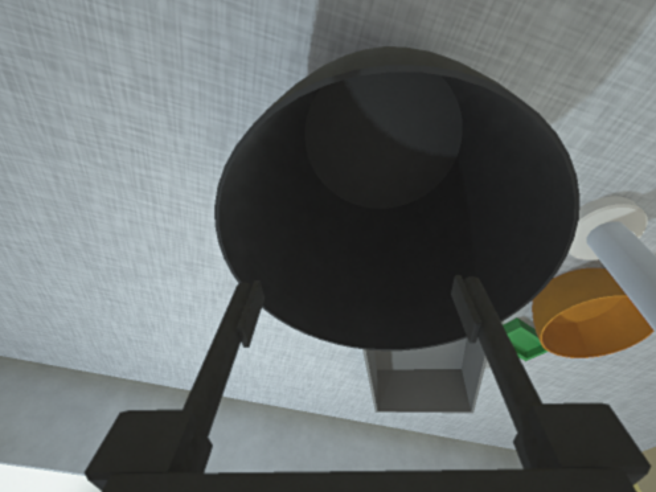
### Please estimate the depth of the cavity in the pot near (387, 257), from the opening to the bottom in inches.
7.5 in

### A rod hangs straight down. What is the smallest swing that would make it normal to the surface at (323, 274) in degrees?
85 deg

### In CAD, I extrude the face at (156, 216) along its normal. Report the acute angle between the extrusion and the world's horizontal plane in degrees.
90 deg

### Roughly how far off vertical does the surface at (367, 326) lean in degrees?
2 deg

